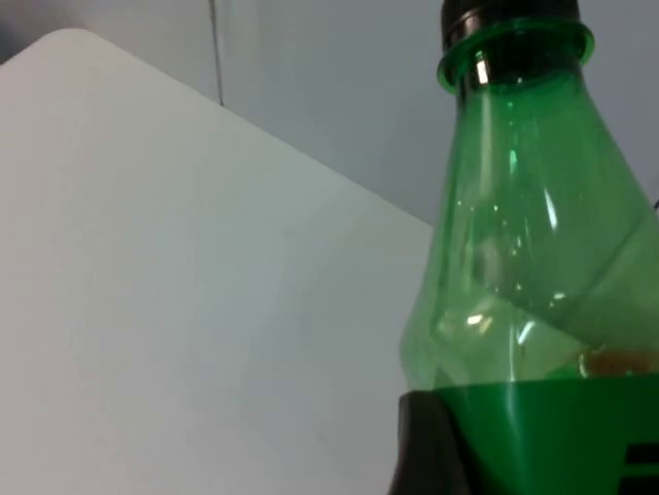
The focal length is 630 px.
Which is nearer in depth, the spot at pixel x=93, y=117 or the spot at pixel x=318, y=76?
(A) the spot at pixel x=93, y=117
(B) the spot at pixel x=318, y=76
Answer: (B) the spot at pixel x=318, y=76
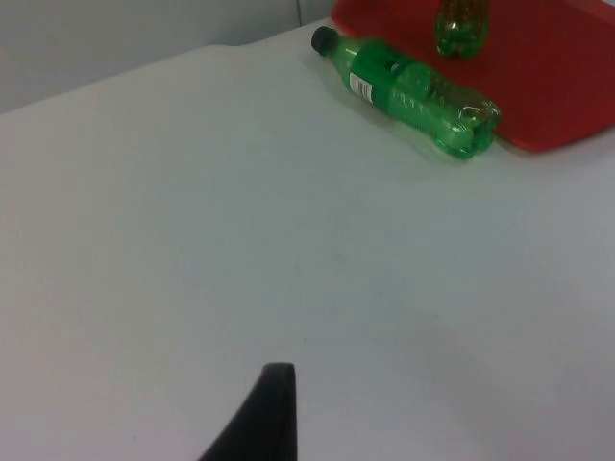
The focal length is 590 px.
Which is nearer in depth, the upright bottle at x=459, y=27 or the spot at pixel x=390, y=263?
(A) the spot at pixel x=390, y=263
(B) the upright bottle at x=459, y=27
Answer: (A) the spot at pixel x=390, y=263
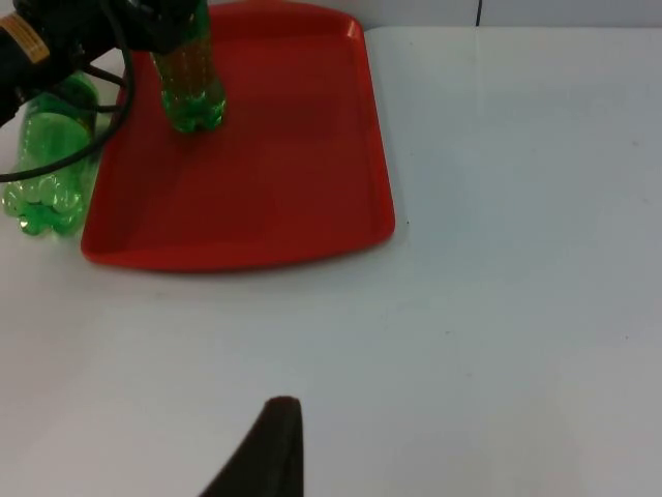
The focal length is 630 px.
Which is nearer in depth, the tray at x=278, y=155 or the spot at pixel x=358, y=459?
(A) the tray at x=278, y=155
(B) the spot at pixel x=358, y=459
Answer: (B) the spot at pixel x=358, y=459
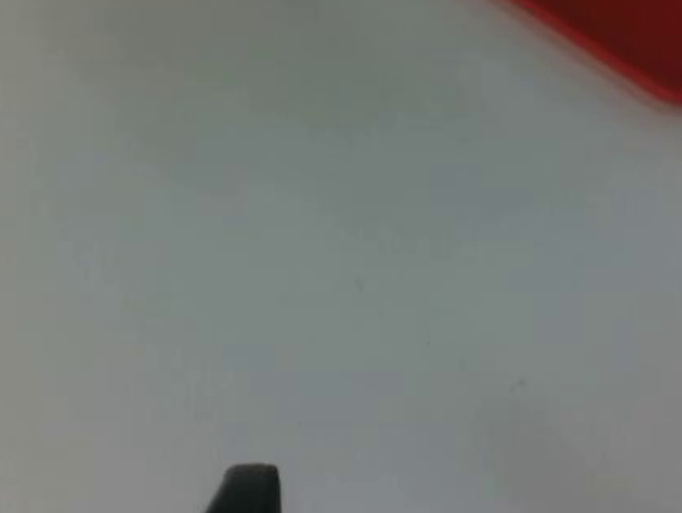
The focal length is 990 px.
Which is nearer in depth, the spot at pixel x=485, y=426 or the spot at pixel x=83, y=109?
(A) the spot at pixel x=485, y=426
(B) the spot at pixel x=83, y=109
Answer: (A) the spot at pixel x=485, y=426
